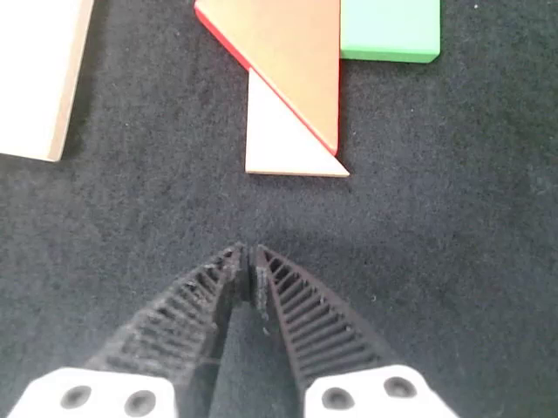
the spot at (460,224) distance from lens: 14.0 centimeters
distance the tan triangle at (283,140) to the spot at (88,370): 8.7 centimeters
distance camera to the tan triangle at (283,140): 13.3 centimeters
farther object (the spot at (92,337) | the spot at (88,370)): the spot at (92,337)
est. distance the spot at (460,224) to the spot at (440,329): 3.7 centimeters
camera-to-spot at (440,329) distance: 13.7 centimeters
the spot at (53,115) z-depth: 13.3 centimeters
